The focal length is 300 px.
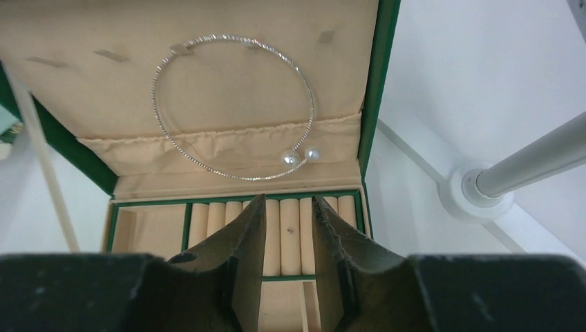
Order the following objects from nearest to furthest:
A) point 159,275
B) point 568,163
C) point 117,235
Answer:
1. point 159,275
2. point 568,163
3. point 117,235

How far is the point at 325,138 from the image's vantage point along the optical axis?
23.5 centimetres

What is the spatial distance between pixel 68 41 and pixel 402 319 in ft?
0.68

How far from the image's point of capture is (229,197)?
25.7 cm

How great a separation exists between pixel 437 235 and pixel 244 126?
0.693 feet

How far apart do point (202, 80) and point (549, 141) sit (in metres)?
0.21

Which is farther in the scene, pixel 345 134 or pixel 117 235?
pixel 117 235

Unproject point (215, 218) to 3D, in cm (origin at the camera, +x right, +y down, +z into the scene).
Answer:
(-6.5, 4.4, 25.3)

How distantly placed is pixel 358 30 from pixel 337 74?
1.18 inches

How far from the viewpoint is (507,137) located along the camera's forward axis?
31.7cm

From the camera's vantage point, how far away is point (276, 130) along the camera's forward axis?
225 millimetres

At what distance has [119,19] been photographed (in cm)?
15.5

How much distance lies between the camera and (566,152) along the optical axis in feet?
0.52

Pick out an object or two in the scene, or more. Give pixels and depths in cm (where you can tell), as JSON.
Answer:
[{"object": "thin pale hoop", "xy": [289, 158]}, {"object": "green box", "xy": [376, 104], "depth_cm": 19.2}]

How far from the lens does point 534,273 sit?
0.107 feet

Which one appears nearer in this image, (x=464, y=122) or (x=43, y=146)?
(x=43, y=146)

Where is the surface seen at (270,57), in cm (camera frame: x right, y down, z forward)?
(-1.2, -6.5, 17.7)

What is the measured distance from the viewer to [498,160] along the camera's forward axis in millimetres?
309
